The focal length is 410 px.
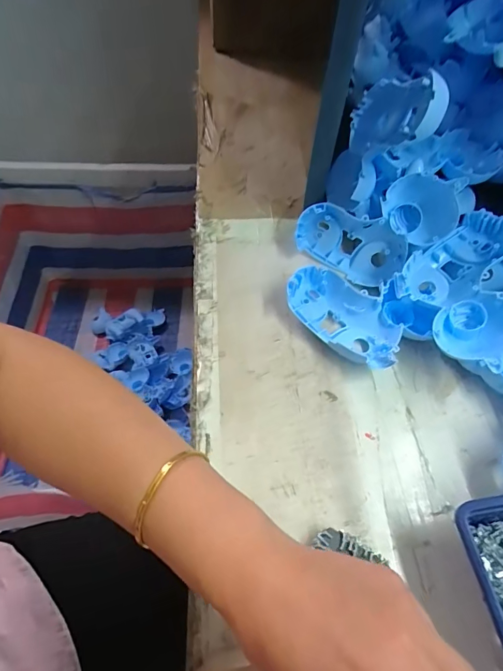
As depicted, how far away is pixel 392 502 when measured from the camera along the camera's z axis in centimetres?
32.4

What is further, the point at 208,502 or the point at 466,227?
the point at 466,227

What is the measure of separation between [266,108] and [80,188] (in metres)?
0.613

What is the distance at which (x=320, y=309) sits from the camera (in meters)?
0.413

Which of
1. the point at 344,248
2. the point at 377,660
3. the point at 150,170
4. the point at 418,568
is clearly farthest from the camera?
the point at 150,170

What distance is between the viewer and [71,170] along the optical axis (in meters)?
0.999

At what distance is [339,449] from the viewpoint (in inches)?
13.59

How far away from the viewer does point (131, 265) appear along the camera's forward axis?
4.131 ft

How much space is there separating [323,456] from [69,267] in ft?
3.745

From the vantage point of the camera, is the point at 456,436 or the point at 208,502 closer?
the point at 208,502

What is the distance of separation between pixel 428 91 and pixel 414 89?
0.053 meters

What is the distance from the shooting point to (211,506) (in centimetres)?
21.8

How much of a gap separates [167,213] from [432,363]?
867mm

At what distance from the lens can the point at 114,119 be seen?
0.932m

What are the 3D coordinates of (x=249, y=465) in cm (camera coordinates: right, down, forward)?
(-0.1, 10.7, 33.5)

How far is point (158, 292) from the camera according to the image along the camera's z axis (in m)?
1.293

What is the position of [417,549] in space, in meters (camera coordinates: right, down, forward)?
(0.126, 0.162, 0.307)

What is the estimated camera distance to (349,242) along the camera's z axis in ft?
1.487

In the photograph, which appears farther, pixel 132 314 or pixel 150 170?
pixel 132 314

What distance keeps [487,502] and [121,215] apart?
3.443ft

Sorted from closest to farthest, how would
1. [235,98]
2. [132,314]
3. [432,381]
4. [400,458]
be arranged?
[400,458] < [432,381] < [235,98] < [132,314]

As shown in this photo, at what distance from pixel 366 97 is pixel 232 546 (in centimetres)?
42.4

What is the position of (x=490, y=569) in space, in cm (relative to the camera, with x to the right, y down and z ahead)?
(15.8, 15.5, 26.9)
